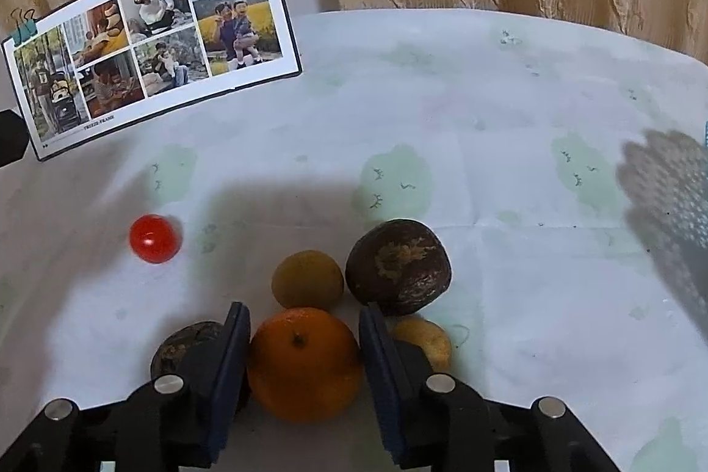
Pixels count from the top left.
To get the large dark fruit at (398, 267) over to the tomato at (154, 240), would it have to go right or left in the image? left
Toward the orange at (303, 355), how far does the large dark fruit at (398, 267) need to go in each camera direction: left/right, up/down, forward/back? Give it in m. 0.036 metres to the left / 0.023 metres down / 0.029 metres back
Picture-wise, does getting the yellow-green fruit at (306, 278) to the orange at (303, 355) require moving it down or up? down
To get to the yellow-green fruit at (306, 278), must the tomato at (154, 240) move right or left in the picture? right
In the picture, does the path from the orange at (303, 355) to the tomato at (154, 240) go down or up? up
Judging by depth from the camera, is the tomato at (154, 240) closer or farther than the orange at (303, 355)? farther
